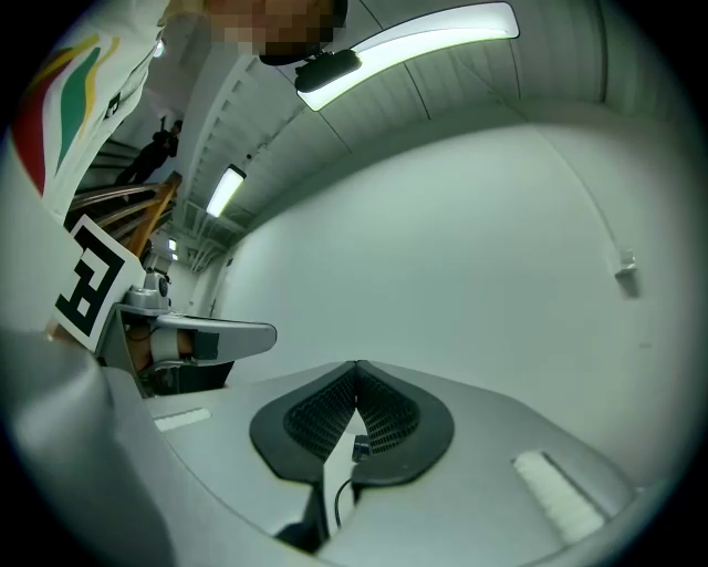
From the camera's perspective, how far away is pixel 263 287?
1.221 meters

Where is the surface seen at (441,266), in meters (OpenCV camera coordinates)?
(0.288, -0.046, 0.524)

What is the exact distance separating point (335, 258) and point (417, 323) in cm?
51.2

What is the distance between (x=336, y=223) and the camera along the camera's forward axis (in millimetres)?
946

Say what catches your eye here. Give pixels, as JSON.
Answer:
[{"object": "small black plug", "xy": [360, 449]}]

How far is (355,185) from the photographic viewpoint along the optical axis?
99.1 centimetres

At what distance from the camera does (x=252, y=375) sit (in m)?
0.940

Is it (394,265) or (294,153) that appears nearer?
(394,265)

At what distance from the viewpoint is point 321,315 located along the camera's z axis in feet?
2.495

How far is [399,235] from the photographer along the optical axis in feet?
2.179

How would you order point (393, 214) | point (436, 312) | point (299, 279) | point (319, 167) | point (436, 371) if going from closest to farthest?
point (436, 371)
point (436, 312)
point (393, 214)
point (299, 279)
point (319, 167)

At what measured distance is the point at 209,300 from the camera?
8.486 ft

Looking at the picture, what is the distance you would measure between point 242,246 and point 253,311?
1468 mm

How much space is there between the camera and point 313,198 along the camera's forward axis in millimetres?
1276

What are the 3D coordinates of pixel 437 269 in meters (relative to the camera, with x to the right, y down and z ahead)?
(0.275, -0.035, 0.530)

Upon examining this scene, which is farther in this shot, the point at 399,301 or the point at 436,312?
the point at 399,301

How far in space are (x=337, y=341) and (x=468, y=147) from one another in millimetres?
1098

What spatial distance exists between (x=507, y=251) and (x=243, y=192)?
2.704 meters
